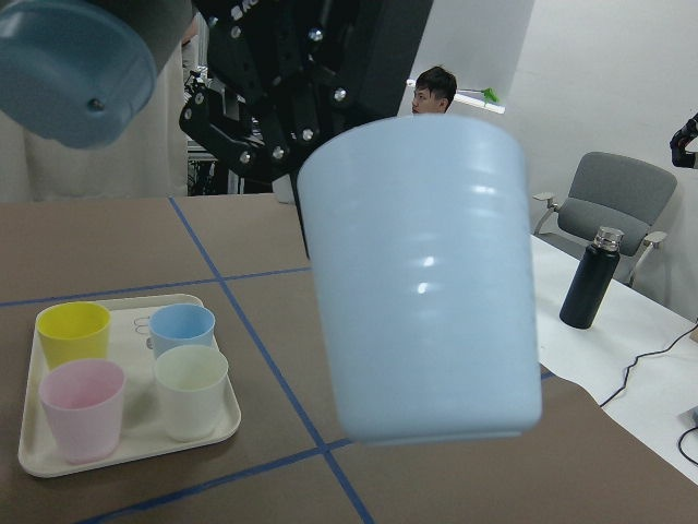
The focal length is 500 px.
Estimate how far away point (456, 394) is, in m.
0.14
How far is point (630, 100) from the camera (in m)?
2.44
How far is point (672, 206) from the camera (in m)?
2.33
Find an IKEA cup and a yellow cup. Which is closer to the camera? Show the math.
IKEA cup: at (416, 201), depth ≈ 14.9 cm
Yellow cup: at (71, 328), depth ≈ 60.1 cm
Compare the depths: 14.9 < 60.1
Closer to the camera: IKEA cup
